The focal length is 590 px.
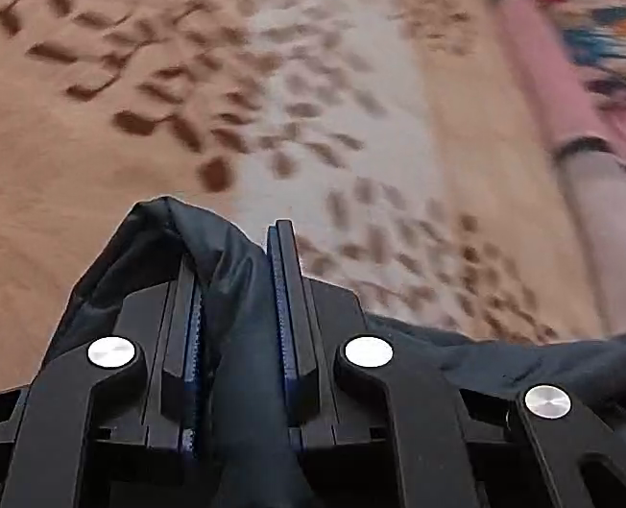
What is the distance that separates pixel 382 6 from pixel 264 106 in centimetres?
34.6

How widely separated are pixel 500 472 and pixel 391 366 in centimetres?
2.3

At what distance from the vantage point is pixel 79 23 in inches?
14.30

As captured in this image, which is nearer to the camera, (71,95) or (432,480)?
(432,480)

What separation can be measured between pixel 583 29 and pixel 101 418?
1.176m

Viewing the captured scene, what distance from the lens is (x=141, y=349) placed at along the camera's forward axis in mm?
86

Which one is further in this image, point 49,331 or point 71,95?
point 71,95

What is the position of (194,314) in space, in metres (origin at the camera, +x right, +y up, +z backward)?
(-0.020, -0.011, -0.098)

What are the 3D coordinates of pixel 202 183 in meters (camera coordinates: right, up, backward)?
(-0.073, 0.046, -0.383)

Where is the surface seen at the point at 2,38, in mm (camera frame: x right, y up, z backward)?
(-196, 128, -313)

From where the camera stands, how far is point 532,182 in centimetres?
77.4

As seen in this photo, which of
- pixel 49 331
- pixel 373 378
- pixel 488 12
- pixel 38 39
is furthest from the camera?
pixel 488 12

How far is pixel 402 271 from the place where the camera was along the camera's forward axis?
49.2cm

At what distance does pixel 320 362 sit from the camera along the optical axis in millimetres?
86

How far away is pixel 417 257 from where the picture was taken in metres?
0.515

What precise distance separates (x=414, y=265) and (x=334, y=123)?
146mm

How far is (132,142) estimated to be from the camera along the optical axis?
357mm

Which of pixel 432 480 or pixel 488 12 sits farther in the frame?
pixel 488 12

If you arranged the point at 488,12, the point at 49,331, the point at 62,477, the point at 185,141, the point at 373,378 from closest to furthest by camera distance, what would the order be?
1. the point at 62,477
2. the point at 373,378
3. the point at 49,331
4. the point at 185,141
5. the point at 488,12

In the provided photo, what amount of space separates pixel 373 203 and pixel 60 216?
27.7 cm

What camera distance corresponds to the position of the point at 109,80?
36.4cm

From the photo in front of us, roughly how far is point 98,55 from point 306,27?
0.257 meters

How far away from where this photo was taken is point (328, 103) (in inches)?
20.64
